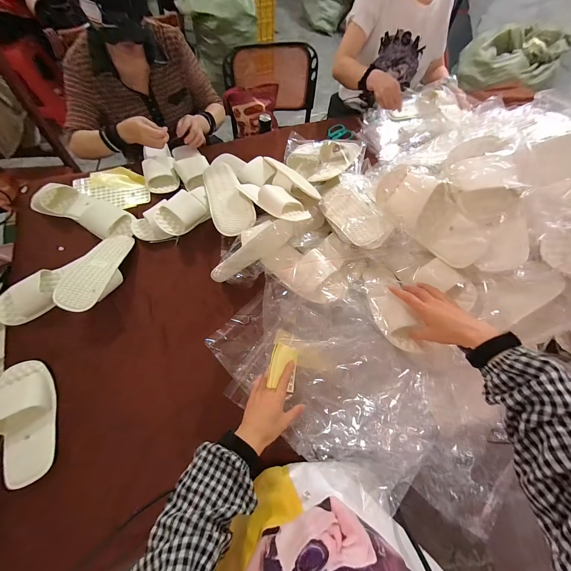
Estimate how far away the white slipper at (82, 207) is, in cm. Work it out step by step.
Edges: (33, 194), (132, 236)
Physical size across the view ≈ 30.3 cm
Size in the image = √((132 − 33)² + (236 − 194)²) = 108 px
Focal length ≈ 250 px
Distance = focal length × physical size / size in the image = 250 × 30.3 / 108 = 70.1 cm
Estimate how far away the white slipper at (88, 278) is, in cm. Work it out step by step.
Edges: (52, 299), (134, 244)
Physical size across the view ≈ 24.1 cm
Size in the image = √((134 − 52)² + (299 − 244)²) = 99 px
Distance = focal length × physical size / size in the image = 250 × 24.1 / 99 = 60.9 cm
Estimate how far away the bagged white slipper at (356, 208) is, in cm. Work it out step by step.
Edges: (329, 188), (382, 244)
Physical size across the view ≈ 19.2 cm
Size in the image = √((382 − 329)² + (244 − 188)²) = 77 px
Distance = focal length × physical size / size in the image = 250 × 19.2 / 77 = 62.3 cm
